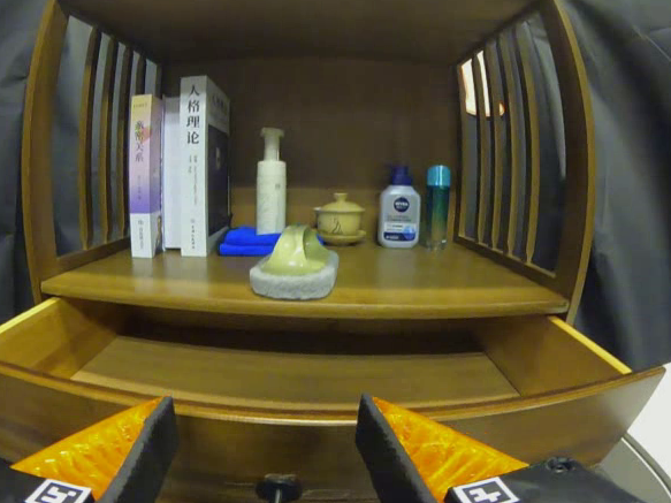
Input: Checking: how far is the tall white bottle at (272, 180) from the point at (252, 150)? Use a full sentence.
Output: The actual distance between the tall white bottle at (272, 180) and the point at (252, 150) is close to 132 mm.
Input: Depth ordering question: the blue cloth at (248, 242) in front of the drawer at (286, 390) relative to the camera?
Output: Nope.
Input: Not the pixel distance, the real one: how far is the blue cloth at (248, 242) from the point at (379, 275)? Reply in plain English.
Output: Straight-line distance, the blue cloth at (248, 242) to the point at (379, 275): 179 mm.
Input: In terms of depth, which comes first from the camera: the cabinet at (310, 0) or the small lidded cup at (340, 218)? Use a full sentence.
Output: Weighing the cabinet at (310, 0) against the small lidded cup at (340, 218) for camera distance, the nearer is the cabinet.
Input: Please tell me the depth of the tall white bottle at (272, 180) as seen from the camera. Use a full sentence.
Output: The photo places the tall white bottle at (272, 180) at a depth of 521 mm.
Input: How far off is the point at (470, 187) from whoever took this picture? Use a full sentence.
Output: The point at (470, 187) is at a depth of 599 mm.
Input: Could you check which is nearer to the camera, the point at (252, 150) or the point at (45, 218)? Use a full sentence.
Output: Between the point at (45, 218) and the point at (252, 150), the nearer to the camera turns out to be the point at (45, 218).
